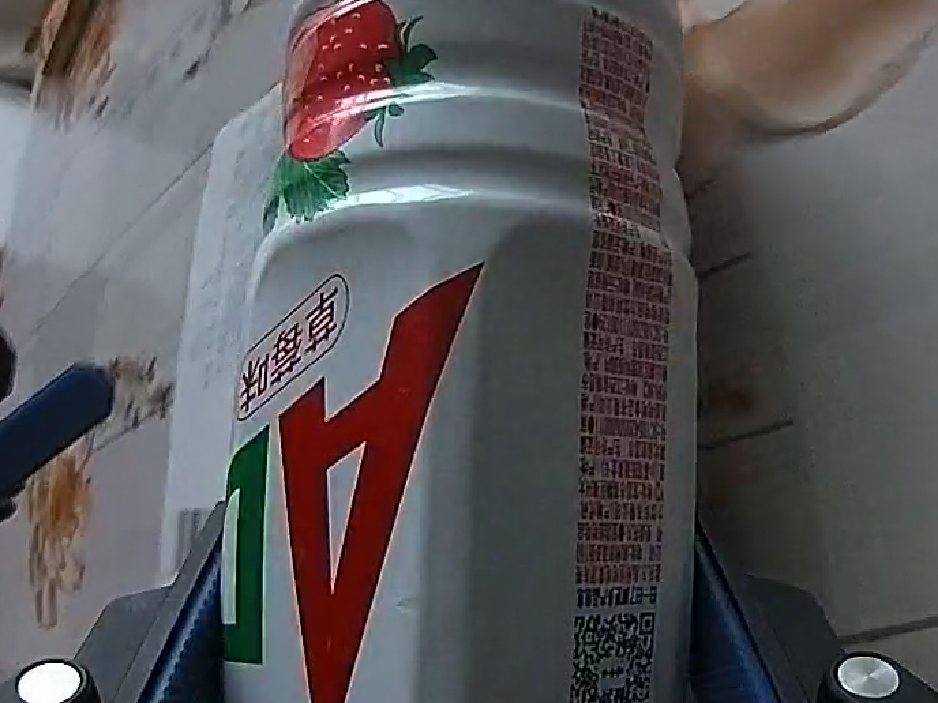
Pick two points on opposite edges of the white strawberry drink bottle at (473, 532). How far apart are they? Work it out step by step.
Real size ≈ 5.4 cm
Edges: (225, 525), (693, 539)
Size in the image = √((693 − 225)² + (539 − 525)²) = 468 px
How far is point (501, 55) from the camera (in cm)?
9.6
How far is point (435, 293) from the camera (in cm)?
8.5
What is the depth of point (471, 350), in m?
0.084
